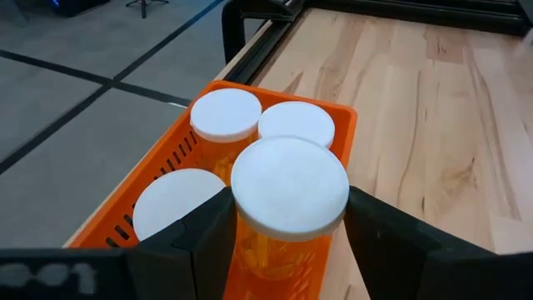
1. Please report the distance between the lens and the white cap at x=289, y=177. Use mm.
100
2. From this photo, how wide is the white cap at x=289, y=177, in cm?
4.2
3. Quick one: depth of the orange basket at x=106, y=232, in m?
0.136
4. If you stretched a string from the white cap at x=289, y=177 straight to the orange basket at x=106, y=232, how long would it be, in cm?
10.2
